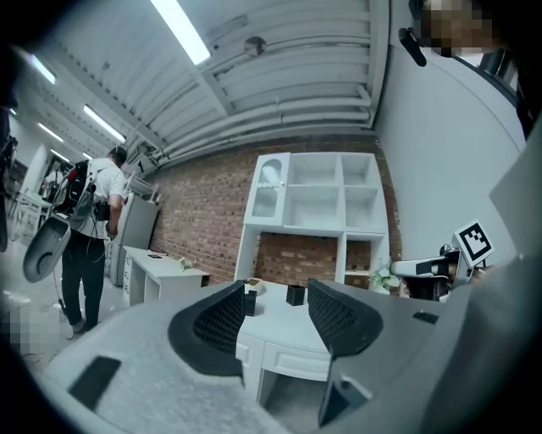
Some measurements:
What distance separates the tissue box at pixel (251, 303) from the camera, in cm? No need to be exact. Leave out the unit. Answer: 53
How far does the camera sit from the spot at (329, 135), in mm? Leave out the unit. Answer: 1353
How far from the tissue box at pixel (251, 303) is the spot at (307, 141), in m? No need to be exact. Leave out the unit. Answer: 1.66
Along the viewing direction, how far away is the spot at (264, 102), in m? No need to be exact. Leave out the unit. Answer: 1.36
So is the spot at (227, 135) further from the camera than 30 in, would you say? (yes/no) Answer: yes
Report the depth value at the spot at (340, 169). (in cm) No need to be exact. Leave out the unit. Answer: 86
